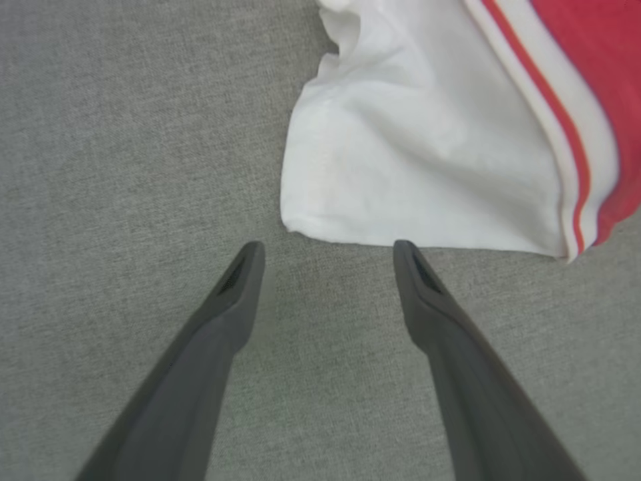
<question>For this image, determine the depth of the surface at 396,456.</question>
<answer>It's roughly 15.2 centimeters from the lens.</answer>
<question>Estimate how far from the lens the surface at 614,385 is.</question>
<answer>Maybe 15.8 centimeters.</answer>
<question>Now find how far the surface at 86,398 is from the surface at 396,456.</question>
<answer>The distance is about 13.9 centimeters.</answer>
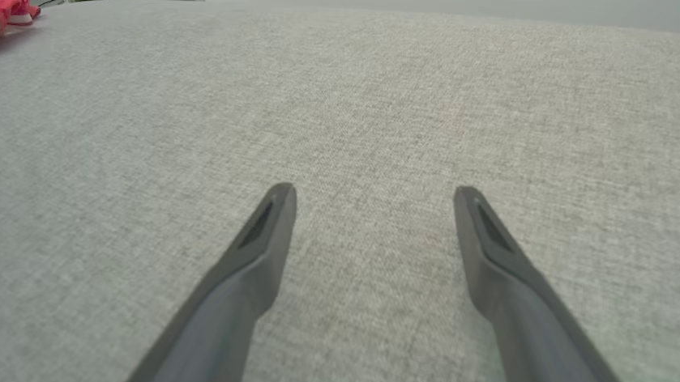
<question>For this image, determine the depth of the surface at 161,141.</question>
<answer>It's roughly 17.1 centimeters from the lens.</answer>
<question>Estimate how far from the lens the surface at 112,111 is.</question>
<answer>Maybe 19.9 centimeters.</answer>
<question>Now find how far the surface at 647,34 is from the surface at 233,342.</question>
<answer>The distance is about 24.4 centimeters.</answer>
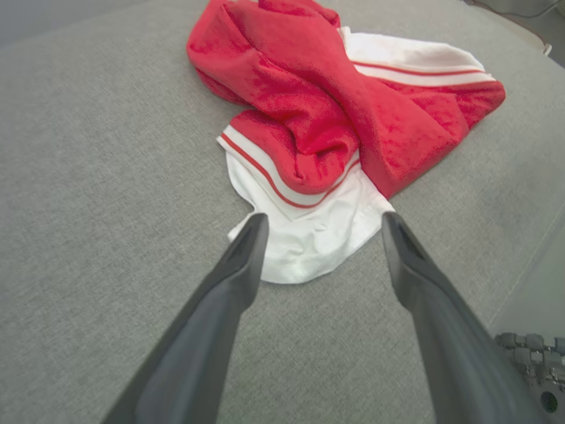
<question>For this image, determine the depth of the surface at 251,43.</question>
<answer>It's roughly 21.4 centimeters from the lens.</answer>
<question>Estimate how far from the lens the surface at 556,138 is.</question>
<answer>Maybe 28.3 centimeters.</answer>
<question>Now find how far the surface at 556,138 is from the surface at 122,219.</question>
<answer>The distance is about 42.9 centimeters.</answer>
